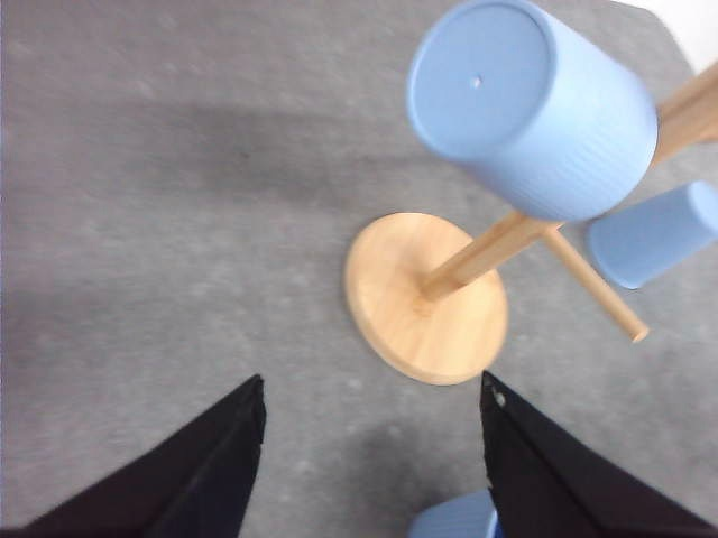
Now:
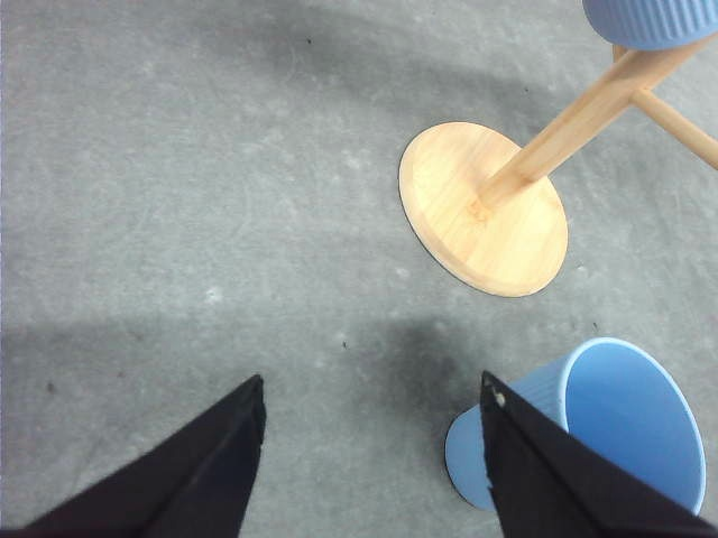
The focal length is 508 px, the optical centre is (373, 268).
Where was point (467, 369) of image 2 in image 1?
[420, 468]
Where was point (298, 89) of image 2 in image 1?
[241, 212]
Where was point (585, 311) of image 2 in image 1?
[527, 380]
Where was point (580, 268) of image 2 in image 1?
[521, 336]
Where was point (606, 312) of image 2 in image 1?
[548, 375]
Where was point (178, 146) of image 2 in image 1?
[130, 305]
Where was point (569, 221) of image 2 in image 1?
[508, 292]
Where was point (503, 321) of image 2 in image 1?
[451, 409]
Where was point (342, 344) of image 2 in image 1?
[305, 472]
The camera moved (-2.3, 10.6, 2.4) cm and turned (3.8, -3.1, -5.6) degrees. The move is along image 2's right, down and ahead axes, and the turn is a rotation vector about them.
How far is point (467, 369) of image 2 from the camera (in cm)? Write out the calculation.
Match in image 1: (420, 468)
Lens distortion: small
With the camera's turn undone = (420, 468) rotated by (-3.8, 3.1, 5.6) degrees = (427, 514)
Disparity in y = 514 - 369 = 145 px
Pixels from centre = 514 - 268 = 246 px
Depth = (focal length × move down - pixels from centre × move ahead) / disparity = (508 × 10.6 - 246 × 2.4) / 145 = (5384.8 - 590.4) / 145 = 4794.4 / 145 = 33.1 cm
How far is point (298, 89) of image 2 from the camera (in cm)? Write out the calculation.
Match in image 1: (241, 212)
Lens distortion: small
With the camera's turn undone = (241, 212) rotated by (-3.8, 3.1, 5.6) degrees = (275, 235)
Disparity in y = 235 - 89 = 146 px
Pixels from centre = 235 - 268 = -33 px
Depth = (focal length × move down - pixels from centre × move ahead) / disparity = (508 × 10.6 - (-33) × 2.4) / 146 = (5384.8 - (-79.2)) / 146 = 5464 / 146 = 37.4 cm
